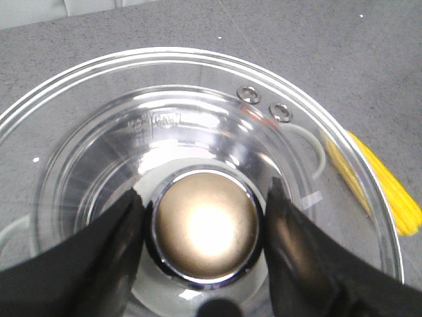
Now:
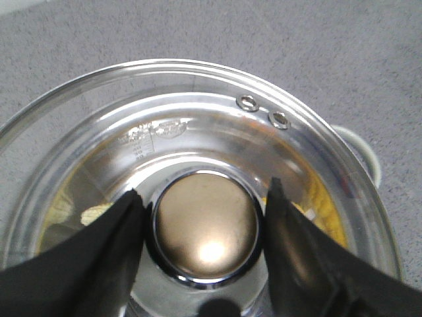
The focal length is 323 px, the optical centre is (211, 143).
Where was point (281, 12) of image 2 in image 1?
[266, 40]
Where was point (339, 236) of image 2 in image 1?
hidden
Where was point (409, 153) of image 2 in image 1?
hidden
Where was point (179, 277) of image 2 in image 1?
moved
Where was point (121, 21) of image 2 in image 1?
[130, 38]
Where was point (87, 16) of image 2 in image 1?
[101, 32]
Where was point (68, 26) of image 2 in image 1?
[85, 39]
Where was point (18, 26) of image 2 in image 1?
[42, 35]
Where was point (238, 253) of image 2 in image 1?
moved
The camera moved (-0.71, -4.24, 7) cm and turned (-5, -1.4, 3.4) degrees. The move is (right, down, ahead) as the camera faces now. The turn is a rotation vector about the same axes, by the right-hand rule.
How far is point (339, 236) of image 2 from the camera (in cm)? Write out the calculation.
Match in image 1: hidden, so can't triangulate
Estimated depth ≈ 18.4 cm
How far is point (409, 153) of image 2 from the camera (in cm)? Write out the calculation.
Match in image 1: hidden, so can't triangulate
Estimated depth ≈ 40.2 cm
